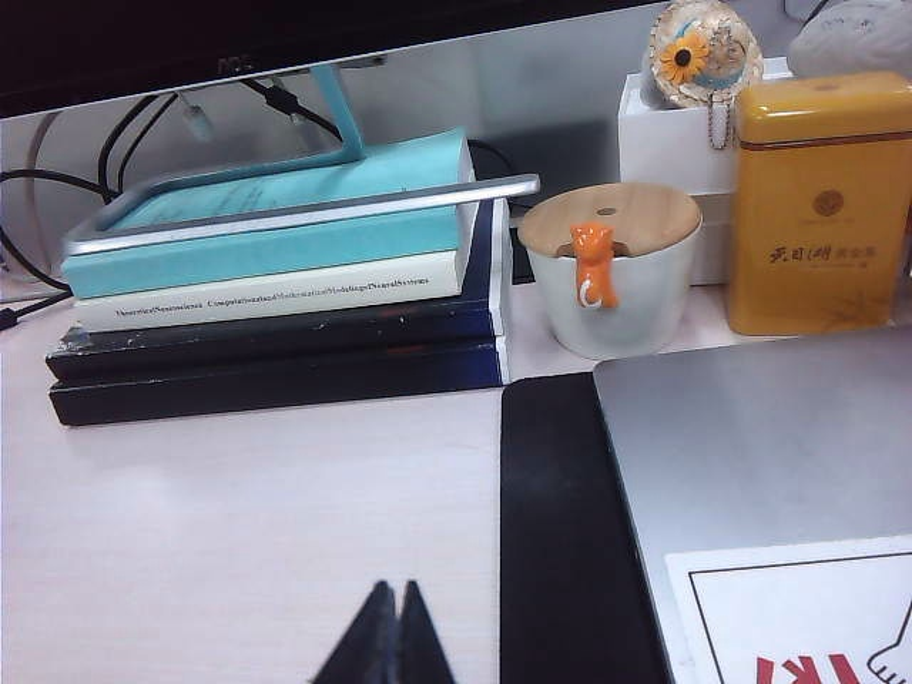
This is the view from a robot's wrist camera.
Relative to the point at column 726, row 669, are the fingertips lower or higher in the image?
In the image, the fingertips appear higher than the point at column 726, row 669.

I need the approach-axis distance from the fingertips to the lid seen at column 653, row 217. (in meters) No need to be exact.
The lid seen at column 653, row 217 is 0.29 m ahead.

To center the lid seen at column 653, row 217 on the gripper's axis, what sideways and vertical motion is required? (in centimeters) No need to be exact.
Move the gripper 11 cm right and 5 cm down.

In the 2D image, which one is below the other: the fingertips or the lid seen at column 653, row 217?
The fingertips appear below the lid seen at column 653, row 217 in the 2D image.

